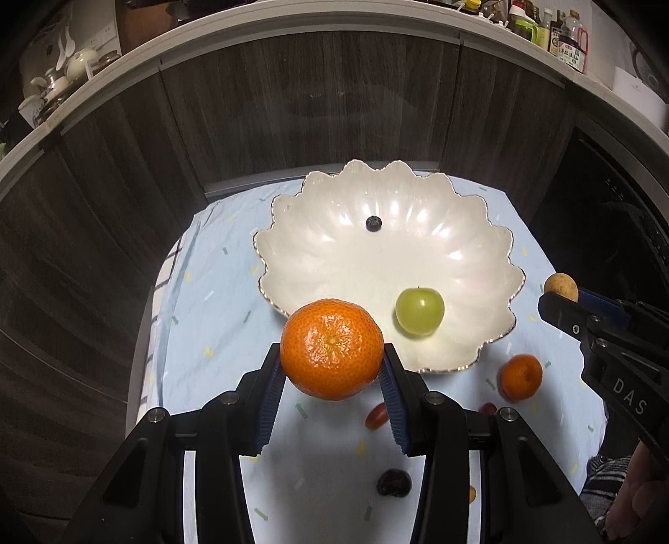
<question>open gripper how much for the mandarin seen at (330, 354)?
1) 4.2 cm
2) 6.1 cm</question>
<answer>1</answer>
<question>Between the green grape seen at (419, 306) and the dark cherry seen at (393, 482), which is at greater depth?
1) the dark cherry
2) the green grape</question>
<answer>2</answer>
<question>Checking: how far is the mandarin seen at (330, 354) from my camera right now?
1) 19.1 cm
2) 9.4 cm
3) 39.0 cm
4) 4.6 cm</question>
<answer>2</answer>
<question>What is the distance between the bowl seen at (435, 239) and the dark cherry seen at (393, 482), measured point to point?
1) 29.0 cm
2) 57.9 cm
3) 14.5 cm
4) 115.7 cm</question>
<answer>1</answer>
